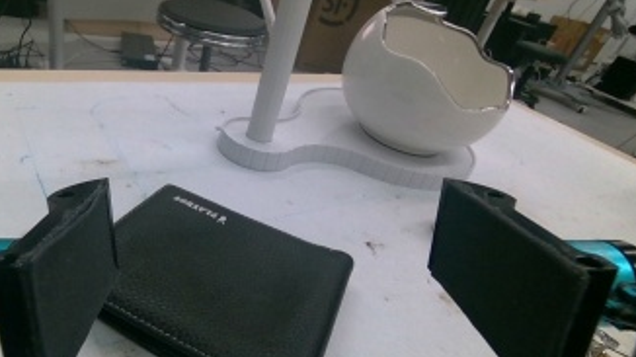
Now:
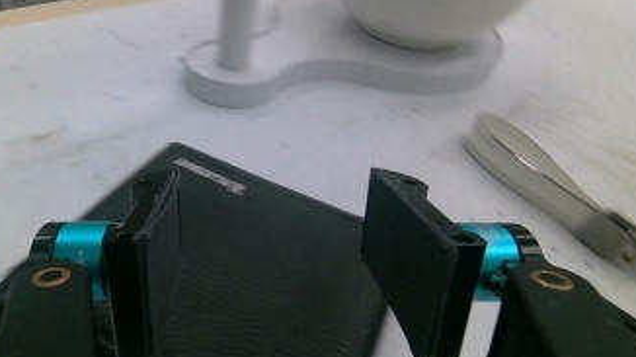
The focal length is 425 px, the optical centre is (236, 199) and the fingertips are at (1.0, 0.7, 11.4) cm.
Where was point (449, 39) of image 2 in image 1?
[431, 149]
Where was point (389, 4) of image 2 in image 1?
[385, 114]
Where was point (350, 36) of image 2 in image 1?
[354, 134]
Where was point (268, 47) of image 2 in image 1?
[287, 130]
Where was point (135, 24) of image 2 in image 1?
[186, 97]
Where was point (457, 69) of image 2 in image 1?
[435, 172]
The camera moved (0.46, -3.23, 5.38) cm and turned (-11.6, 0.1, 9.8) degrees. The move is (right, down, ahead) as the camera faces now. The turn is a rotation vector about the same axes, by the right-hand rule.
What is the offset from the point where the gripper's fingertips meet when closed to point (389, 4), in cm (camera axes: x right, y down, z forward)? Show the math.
Same point in image 1: (385, 114)
Lens distortion: small
Corrected for the turn = (385, 114) rotated by (11.6, -0.1, -9.8) degrees = (369, -7)
Disparity in x = 369 - 389 = -20 px
Pixels from centre = 369 - 236 = 133 px
Depth = (focal length * move right - pixels from centre * move ahead) / disparity = (425 * 0.46 - 133 * 5.38) / (-20) = (195.5 - 715.54) / (-20) = -520.04 / (-20) = 26.0 cm
Right of the camera = (x - centre x) * depth / focal length = (389 - 236) * 26.0 / 425 = 9.4 cm
Down from the camera = (y - centre y) * depth / focal length = (4 - 199) * 26.0 / 425 = -11.9 cm
From the fingertips = (right, down, depth) - fingertips = (9.4, -11.9, 26.0) - (1.0, 0.7, 11.4) = (8.4, -12.6, 14.6) cm
Between the fingers? no
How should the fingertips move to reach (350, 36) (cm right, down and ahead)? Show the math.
Same point in image 1: (354, 134)
Lens distortion: small
Corrected for the turn = (354, 134) rotated by (11.6, -0.1, -9.8) degrees = (339, 22)
Disparity in y = 22 - 36 = -14 px
Pixels from centre = 22 - 199 = -177 px
Depth = (focal length * move down - pixels from centre * move ahead) / disparity = (425 * (-3.23) - (-177) * 5.38) / (-14) = (-1372.75 - (-952.26)) / (-14) = -420.49 / (-14) = 30.0 cm
Right of the camera = (x - centre x) * depth / focal length = (350 - 236) * 30.0 / 425 = 8.0 cm
Down from the camera = (y - centre y) * depth / focal length = (36 - 199) * 30.0 / 425 = -11.5 cm
From the fingertips = (right, down, depth) - fingertips = (8.0, -11.5, 30.0) - (1.0, 0.7, 11.4) = (7.0, -12.2, 18.6) cm
Between the fingers? no
